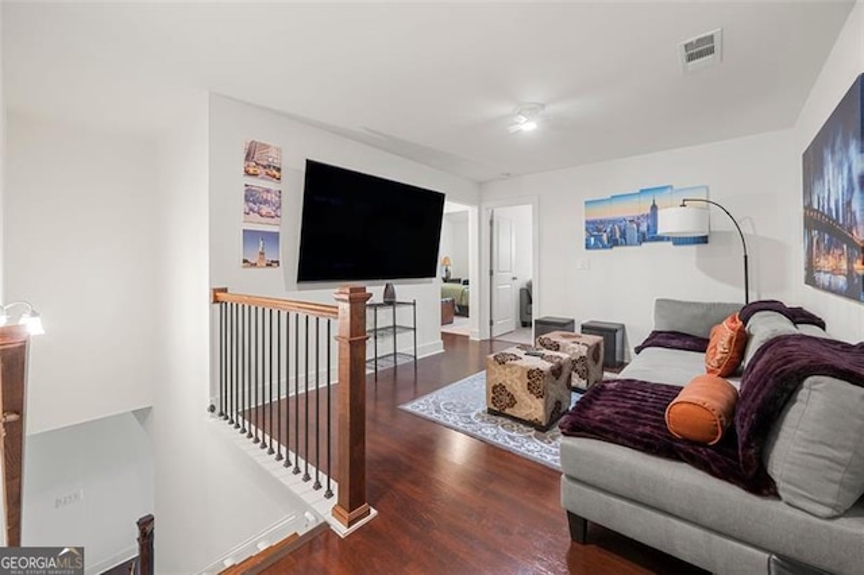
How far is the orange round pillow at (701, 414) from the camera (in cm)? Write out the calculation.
Endpoints: (710, 373), (692, 442)
Real span ≈ 26.9 cm
Apparent span = √((710 − 692)² + (442 − 373)²) = 71 px
Focal length ≈ 380 px
Distance from the camera = focal length × real span ÷ apparent span = 380 × 26.9 ÷ 71 = 144.0 cm
